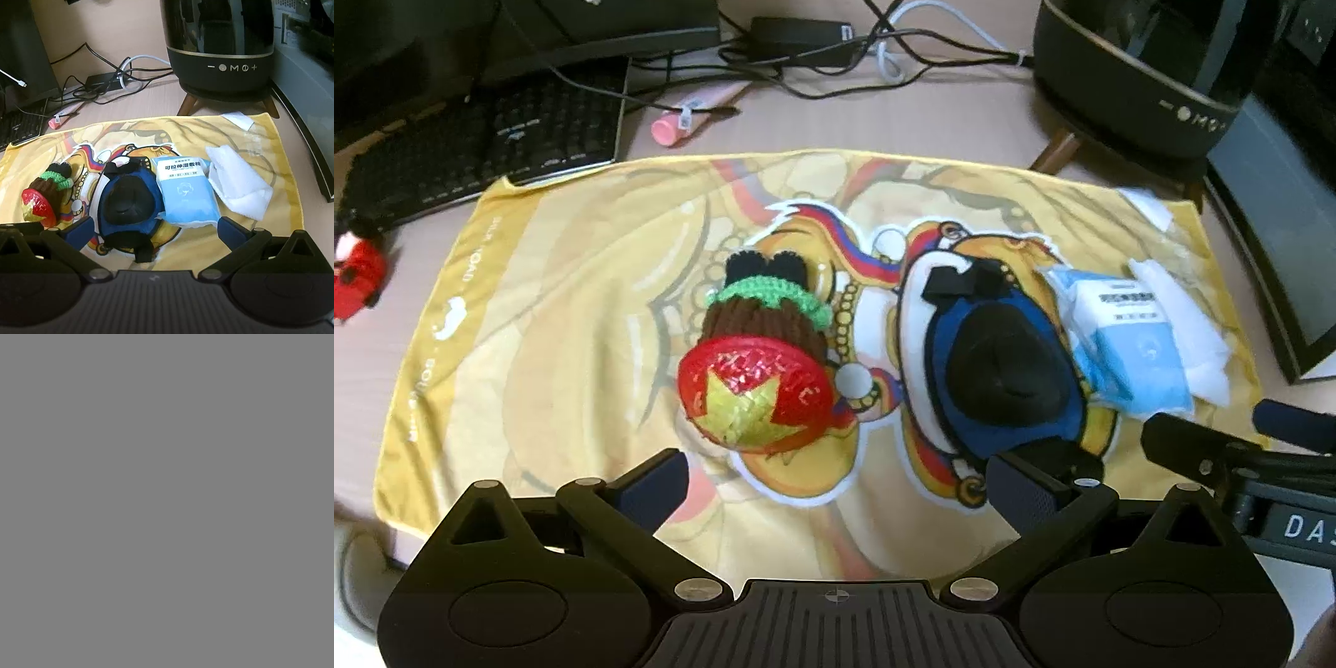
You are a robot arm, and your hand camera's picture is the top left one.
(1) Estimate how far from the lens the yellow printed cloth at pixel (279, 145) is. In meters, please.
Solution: 0.298 meters
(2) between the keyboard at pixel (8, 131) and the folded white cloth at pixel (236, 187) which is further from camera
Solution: The keyboard
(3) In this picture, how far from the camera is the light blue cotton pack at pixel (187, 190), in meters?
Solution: 0.222 meters
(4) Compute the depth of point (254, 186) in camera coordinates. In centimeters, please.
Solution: 23.8 centimeters
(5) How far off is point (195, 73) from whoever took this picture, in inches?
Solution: 11.0 inches
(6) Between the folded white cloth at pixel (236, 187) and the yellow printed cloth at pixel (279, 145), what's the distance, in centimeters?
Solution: 13.7 centimeters
